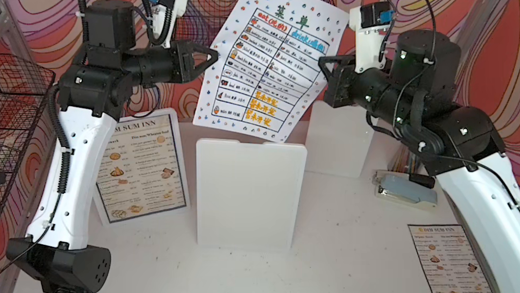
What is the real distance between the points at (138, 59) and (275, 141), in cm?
33.0
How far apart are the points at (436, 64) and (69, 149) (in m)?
0.447
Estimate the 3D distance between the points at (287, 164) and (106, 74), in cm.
42.5
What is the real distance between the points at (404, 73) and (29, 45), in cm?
96.5
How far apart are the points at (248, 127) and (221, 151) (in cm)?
7.6
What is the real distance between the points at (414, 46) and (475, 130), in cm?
11.9
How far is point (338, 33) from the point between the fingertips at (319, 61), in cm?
5.6
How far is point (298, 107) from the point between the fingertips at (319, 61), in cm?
10.1
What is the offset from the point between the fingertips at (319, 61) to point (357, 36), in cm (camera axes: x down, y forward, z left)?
-0.9, -10.5, -2.6
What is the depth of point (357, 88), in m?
0.549
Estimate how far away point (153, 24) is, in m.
0.599
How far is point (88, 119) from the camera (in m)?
0.492
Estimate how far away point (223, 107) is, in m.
0.719
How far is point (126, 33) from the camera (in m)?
0.542
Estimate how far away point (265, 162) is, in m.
0.789
